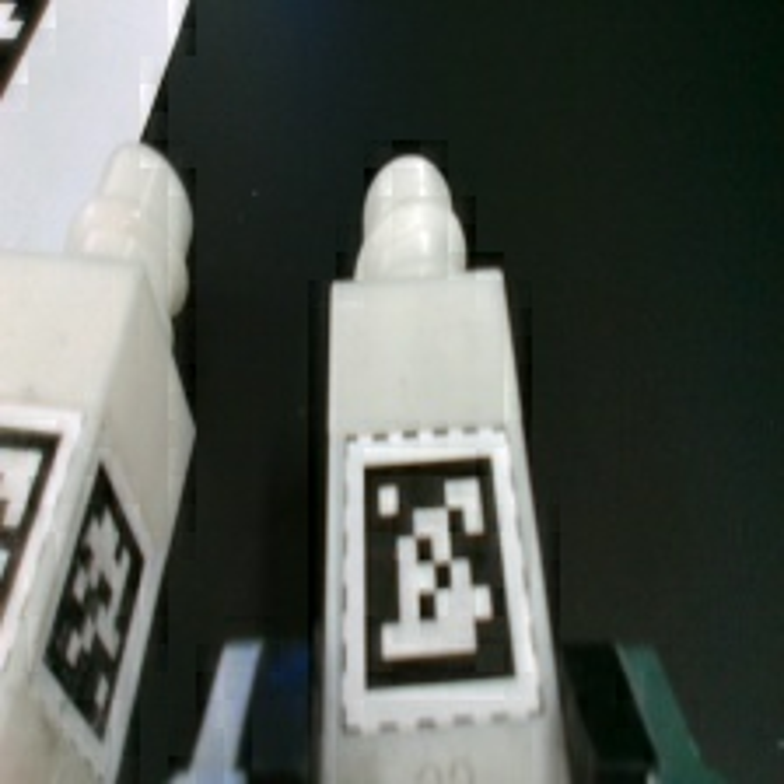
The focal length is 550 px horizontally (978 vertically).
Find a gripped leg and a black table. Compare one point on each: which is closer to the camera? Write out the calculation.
Gripped leg: pixel (435, 456), depth ≈ 8.2 cm
Black table: pixel (631, 211), depth ≈ 15.0 cm
Comparison: 8.2 < 15.0
Closer to the camera: gripped leg
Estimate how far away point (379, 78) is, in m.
0.174
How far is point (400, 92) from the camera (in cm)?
17.1
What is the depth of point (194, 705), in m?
0.103
